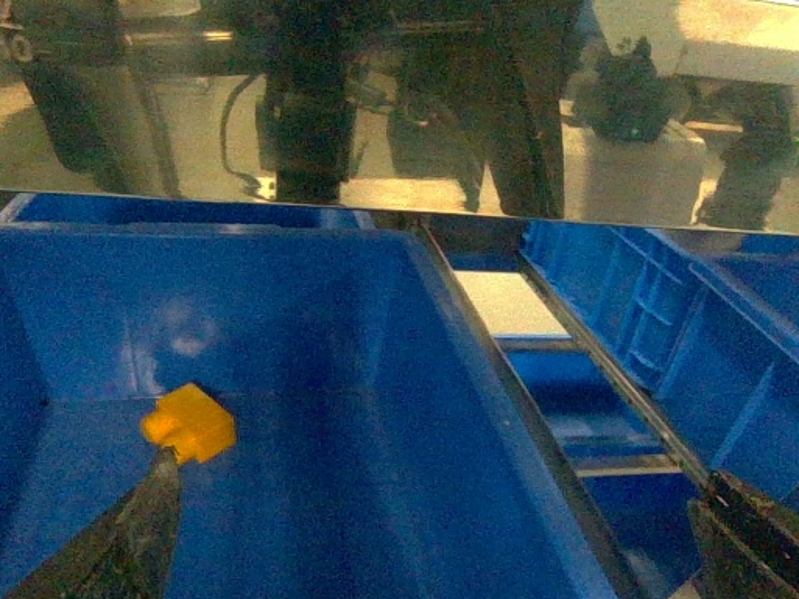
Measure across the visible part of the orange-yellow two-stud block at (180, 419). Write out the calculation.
Real span ≈ 7.0 cm
Opposite edges: (156, 400), (220, 450)
Span in the image = √((220 − 156)² + (450 − 400)²) = 81 px
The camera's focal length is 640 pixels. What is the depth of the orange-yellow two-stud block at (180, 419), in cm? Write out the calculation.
Depth = focal length × real span / span in the image = 640 × 7.0 / 81 = 55.3 cm
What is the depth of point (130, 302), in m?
0.531
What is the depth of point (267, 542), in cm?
48.6
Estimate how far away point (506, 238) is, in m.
1.025
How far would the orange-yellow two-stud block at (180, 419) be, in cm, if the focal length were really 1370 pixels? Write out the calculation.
Depth = focal length × real span / span in the image = 1370 × 7.0 / 81 = 118.4 cm
